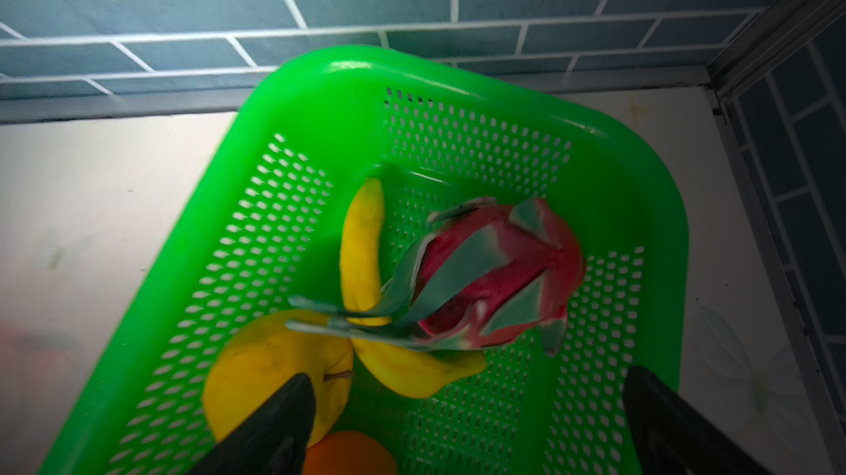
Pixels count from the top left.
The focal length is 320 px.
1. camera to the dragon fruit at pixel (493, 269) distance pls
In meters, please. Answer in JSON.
{"estimate_m": 0.166}
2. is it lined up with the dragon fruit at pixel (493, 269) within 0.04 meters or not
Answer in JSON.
{"estimate": true}
